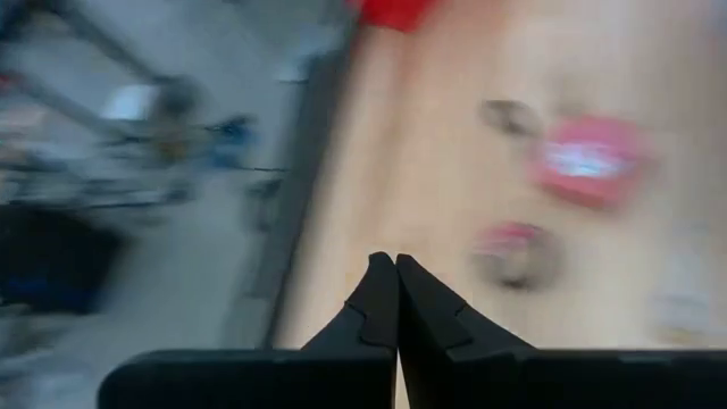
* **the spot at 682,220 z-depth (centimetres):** 21.0
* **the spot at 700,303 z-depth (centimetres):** 19.1
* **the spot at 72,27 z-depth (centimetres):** 221.7
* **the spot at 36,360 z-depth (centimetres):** 213.8
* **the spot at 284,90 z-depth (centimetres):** 203.6
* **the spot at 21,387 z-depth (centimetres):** 206.6
